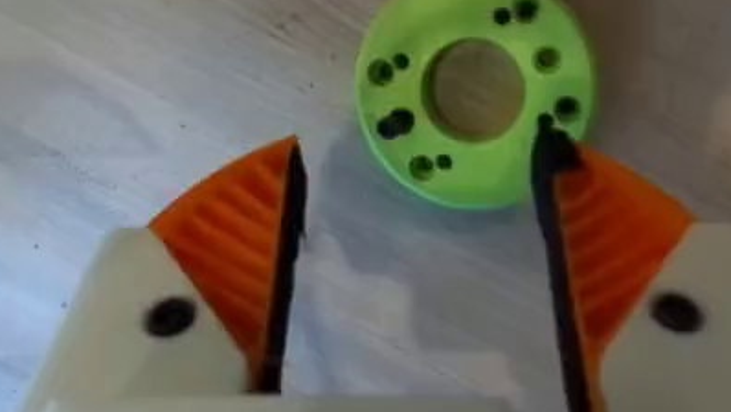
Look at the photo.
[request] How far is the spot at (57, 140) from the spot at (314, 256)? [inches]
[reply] 5.0 inches
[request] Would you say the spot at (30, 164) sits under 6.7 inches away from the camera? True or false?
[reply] false
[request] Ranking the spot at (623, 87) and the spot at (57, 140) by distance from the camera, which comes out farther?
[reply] the spot at (57, 140)
